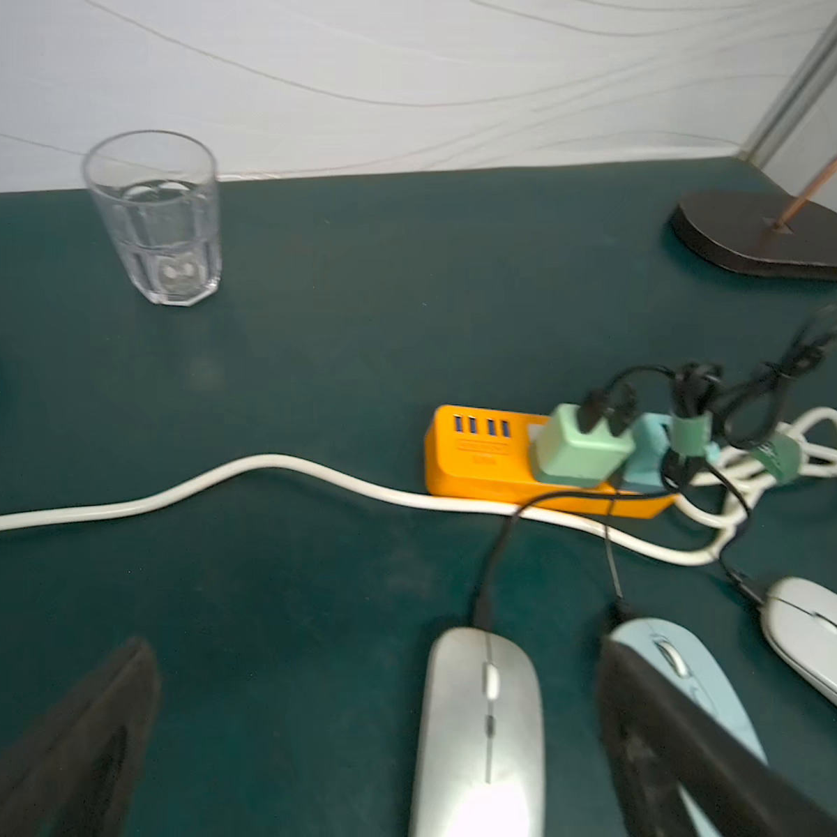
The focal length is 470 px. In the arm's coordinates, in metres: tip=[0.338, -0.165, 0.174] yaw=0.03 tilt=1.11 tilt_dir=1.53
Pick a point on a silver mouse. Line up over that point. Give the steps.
Silver mouse: at (482, 725)
Where the gripper would land: (328, 732)
Offset right in the picture ≈ 0.071 m
Offset up in the picture ≈ 0.002 m
Picture right, in the arm's axes = (cos(yaw), sin(yaw)) = (cos(0.03), sin(0.03)) = (1.000, 0.030)
Picture up, in the arm's axes = (-sin(yaw), cos(yaw)) = (-0.030, 1.000)
Move = offset right × picture right + offset up × picture up = 0.071 × (1.000, 0.030) + 0.002 × (-0.030, 1.000) = (0.071, 0.004) m
New position = tip + move = (0.338, -0.165) + (0.071, 0.004) = (0.409, -0.161) m
Length of the move = √(0.071² + 0.004²) = 0.071 m
Lined up before moving (within 0.02 m)? 0.071 ≥ 0.02, so no
